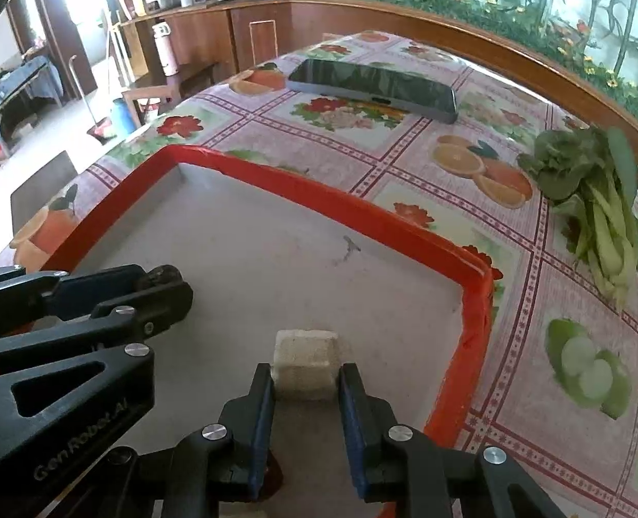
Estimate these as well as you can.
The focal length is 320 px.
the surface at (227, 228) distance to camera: 170 millimetres.
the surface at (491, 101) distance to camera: 294 millimetres.
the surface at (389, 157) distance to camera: 217 millimetres.
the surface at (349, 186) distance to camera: 197 millimetres.
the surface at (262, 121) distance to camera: 242 millimetres.
